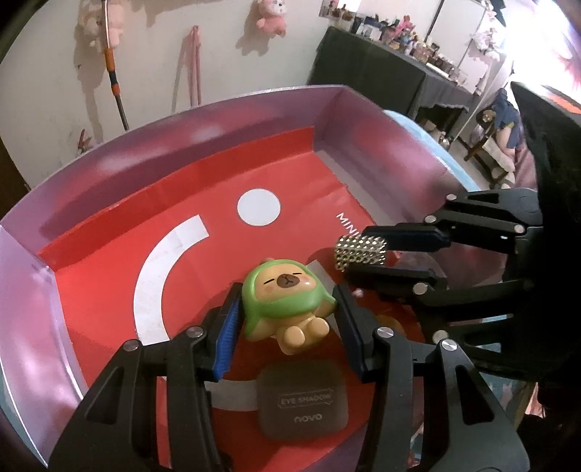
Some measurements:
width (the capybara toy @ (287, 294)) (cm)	4.1
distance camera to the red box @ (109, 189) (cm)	11.3
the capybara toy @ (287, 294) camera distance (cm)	9.3
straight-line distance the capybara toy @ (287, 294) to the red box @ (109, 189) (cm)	13.3
